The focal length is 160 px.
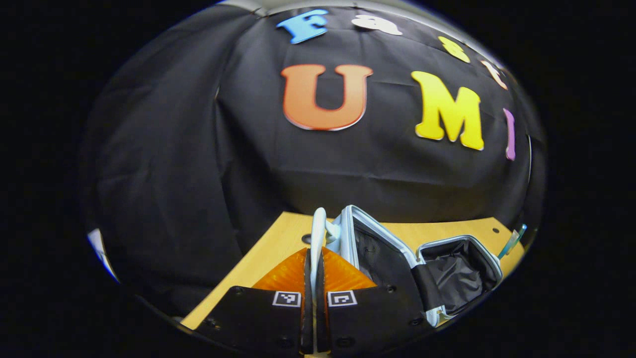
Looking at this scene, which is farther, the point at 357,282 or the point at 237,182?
the point at 237,182

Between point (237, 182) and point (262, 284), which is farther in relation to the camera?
point (237, 182)

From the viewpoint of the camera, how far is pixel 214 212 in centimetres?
42.9

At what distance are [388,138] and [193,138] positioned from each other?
0.591 metres

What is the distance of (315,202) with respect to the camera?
51.2 cm

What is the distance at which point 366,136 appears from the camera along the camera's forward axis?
429 mm

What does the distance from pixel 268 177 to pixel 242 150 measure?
0.457 ft

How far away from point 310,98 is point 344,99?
0.345 feet

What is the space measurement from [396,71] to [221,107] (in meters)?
0.625

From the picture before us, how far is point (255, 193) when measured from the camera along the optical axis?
0.525 meters

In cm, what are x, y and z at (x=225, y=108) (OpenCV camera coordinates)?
(-32.9, -29.1, 43.5)

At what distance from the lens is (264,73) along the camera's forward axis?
405mm

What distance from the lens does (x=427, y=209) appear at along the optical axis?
0.455m

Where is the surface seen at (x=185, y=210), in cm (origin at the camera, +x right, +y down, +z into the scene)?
(-39.6, 10.2, 33.8)

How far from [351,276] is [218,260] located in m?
0.565

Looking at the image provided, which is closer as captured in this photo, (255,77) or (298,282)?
(298,282)

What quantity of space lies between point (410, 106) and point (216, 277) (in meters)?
0.960

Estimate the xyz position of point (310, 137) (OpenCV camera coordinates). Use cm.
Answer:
(-2.0, -14.5, 45.5)

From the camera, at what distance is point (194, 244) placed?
0.353 meters

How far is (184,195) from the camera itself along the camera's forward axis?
33.7 centimetres

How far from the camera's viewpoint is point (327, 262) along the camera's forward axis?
106 millimetres
